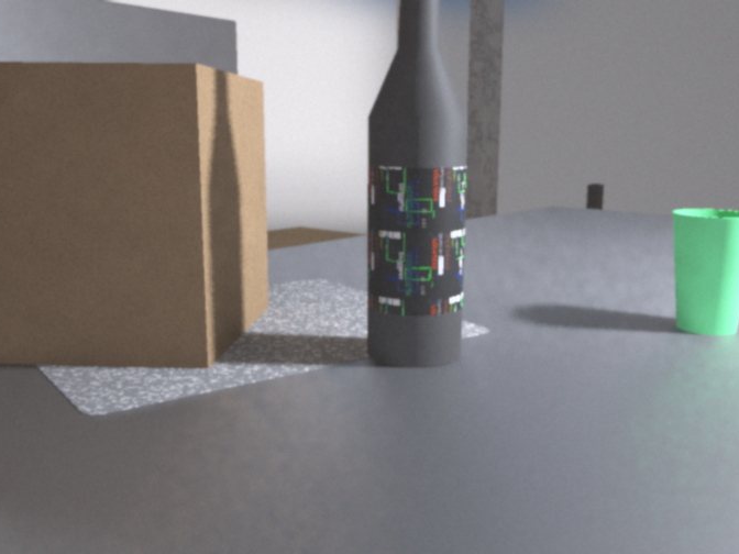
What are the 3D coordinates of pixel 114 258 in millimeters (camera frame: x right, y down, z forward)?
(-185, -13, 558)

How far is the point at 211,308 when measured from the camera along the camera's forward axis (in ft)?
1.880

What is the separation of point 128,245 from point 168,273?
3.5cm

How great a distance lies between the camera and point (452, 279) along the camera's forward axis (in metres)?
0.569

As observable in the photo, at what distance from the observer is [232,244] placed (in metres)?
0.626

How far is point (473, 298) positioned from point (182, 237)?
36.1cm

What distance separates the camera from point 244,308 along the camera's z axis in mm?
669

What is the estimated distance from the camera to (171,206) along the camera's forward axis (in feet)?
1.793

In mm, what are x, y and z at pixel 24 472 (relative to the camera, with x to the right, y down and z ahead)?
(-179, 102, 401)

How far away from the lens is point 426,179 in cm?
54.4

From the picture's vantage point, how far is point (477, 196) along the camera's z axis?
2.723 metres

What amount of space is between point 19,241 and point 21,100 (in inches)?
3.96

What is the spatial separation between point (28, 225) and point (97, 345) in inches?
3.93

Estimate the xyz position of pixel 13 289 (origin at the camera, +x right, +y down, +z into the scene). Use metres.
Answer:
(-0.262, 0.009, 0.570)

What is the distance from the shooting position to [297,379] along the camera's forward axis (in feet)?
1.788

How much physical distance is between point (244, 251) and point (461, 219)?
0.204 metres

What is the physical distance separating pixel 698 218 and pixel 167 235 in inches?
17.39

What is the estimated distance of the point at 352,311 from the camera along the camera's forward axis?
0.746 metres
